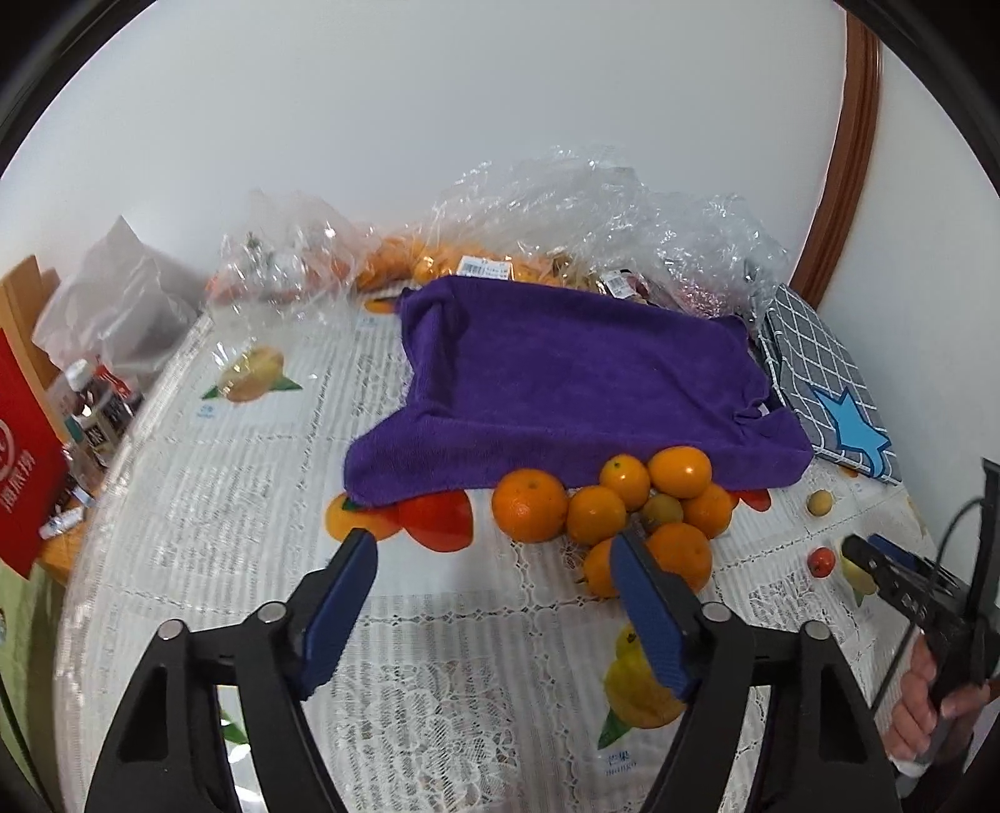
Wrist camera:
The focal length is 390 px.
Planning a pinch grasp on the red fruit @ (439, 520): how wide is it in centimeters?

3.9 cm

open gripper how much for the orange @ (529, 503) in centimeters?

4.1 cm

how far is it the orange @ (529, 503) to the red fruit @ (439, 520)
Answer in centimeters.

5.2 cm

